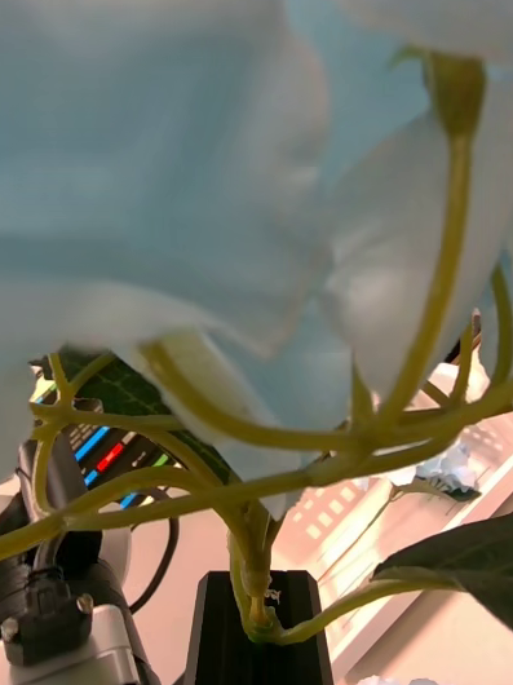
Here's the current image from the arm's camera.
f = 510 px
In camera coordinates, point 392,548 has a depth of 0.620 m.
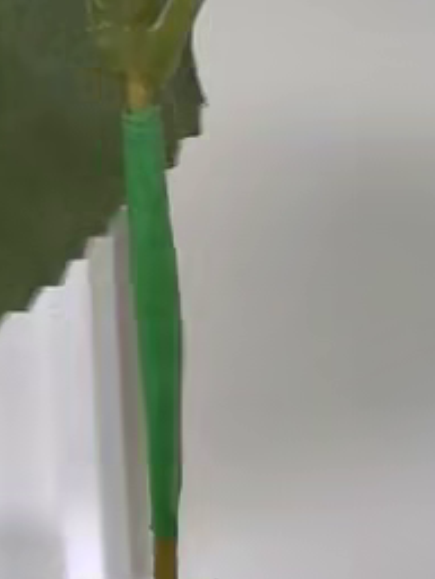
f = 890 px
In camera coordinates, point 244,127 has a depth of 0.292 m.
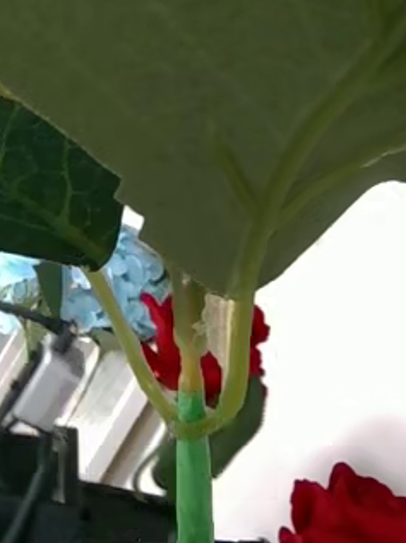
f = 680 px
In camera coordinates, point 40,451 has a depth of 0.368 m.
